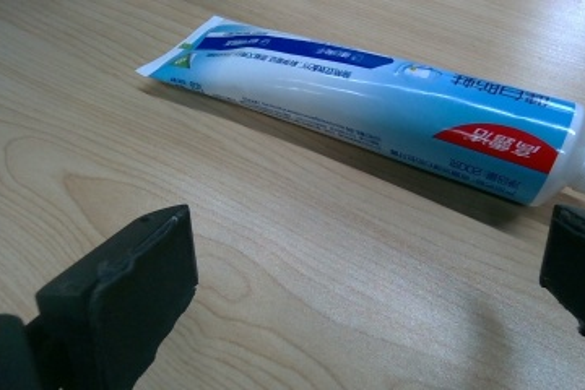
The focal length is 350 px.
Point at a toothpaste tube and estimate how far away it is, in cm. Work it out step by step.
Pixel: (382, 114)
Edges: (385, 155), (409, 60)
Size in pixels = sqrt((409 - 385)^2 + (155 - 60)^2) = 98 px
Physical size ≈ 3.6 cm
Distance = focal length * physical size / size in pixels = 350 * 3.6 / 98 = 12.9 cm
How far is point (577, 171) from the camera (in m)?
0.114
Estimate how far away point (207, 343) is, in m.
0.112
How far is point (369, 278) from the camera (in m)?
0.122
